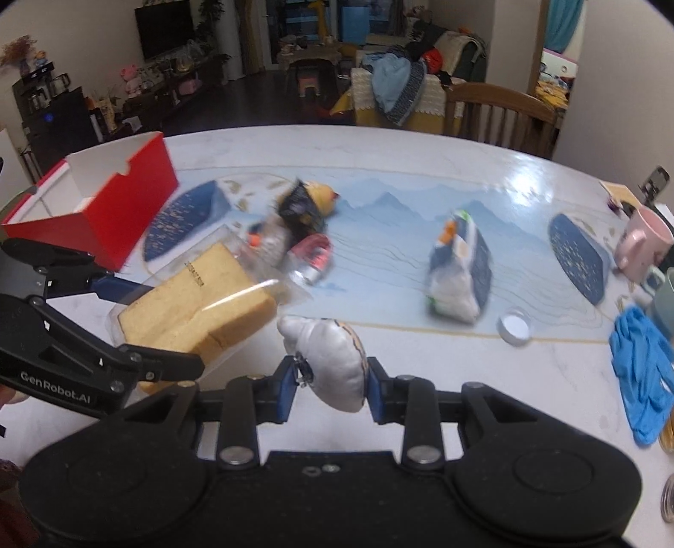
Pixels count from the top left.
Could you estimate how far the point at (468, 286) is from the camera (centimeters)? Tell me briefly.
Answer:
Estimated at 26.8 cm.
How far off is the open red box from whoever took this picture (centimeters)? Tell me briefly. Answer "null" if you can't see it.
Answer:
Close to 36.4 cm.
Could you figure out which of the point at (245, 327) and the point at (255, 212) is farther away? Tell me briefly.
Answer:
I'd go with the point at (255, 212).
